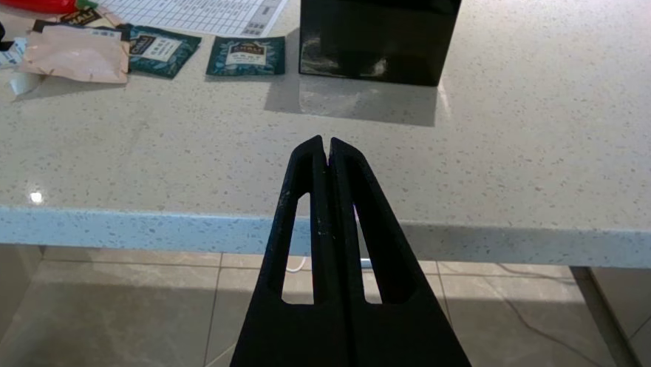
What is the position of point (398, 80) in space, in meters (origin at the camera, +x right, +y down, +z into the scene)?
(0.067, -0.096, 0.454)

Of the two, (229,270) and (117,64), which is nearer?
(117,64)

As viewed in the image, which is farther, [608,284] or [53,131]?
[608,284]

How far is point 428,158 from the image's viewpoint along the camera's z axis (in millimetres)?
379

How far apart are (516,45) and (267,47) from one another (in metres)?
0.267

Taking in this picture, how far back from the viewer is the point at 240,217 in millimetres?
316

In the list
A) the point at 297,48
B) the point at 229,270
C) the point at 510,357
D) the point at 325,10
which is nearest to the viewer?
the point at 325,10

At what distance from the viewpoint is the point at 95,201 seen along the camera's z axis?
31.6 cm

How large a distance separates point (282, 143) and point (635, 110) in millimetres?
319

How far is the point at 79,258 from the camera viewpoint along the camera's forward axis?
128.6 centimetres

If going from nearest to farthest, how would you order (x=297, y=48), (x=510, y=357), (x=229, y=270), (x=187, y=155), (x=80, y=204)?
(x=80, y=204), (x=187, y=155), (x=297, y=48), (x=510, y=357), (x=229, y=270)

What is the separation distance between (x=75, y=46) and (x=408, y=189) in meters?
0.328

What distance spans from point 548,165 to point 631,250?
3.15 inches

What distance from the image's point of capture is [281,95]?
43.0 centimetres

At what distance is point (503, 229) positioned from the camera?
13.08 inches

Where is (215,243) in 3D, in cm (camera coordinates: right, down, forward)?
(-7.7, 4.2, 33.0)

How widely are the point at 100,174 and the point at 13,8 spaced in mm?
343

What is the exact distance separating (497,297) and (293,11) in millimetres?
1030

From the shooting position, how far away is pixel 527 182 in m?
0.367

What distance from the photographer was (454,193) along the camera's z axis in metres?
0.352

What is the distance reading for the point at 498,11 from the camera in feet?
1.953

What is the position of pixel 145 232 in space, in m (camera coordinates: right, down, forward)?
(-0.124, 0.034, 0.322)

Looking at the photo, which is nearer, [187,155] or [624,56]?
[187,155]
